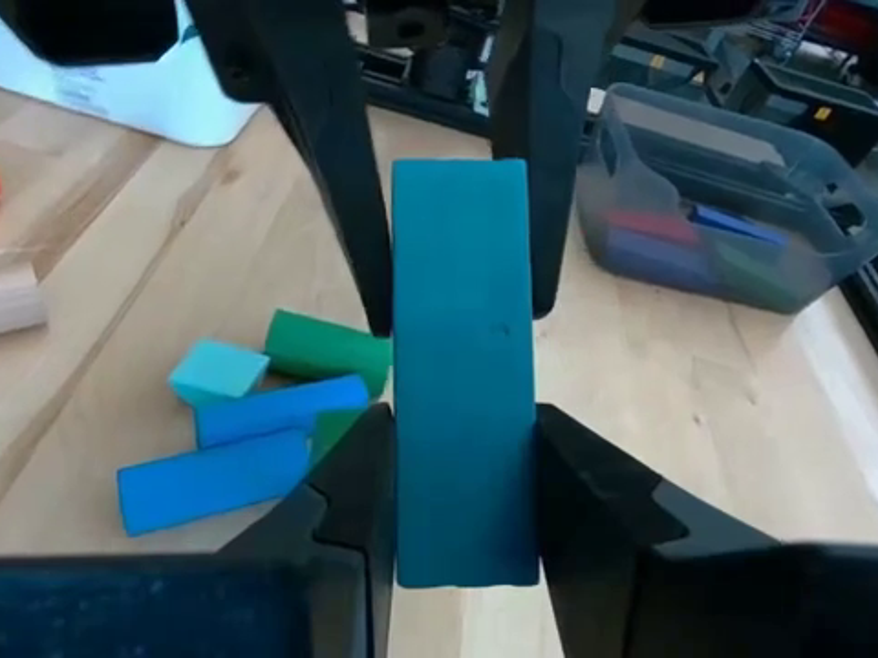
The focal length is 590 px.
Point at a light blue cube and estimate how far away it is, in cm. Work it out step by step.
Location: (220, 371)
Opposite edges: (179, 364), (254, 388)
Size in pixels = √((254 - 179)² + (388 - 364)²) = 79 px
Physical size ≈ 3.7 cm
Distance from the camera = focal length · physical size / size in pixels = 590 · 3.7 / 79 = 27.6 cm
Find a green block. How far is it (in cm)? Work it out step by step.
Location: (317, 350)
Opposite edges: (322, 378), (336, 324)
Size in pixels = √((336 - 322)² + (378 - 324)²) = 56 px
Physical size ≈ 2.7 cm
Distance from the camera = focal length · physical size / size in pixels = 590 · 2.7 / 56 = 28.4 cm
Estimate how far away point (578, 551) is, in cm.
7.6
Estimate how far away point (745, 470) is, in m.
0.327
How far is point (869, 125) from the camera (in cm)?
193.6
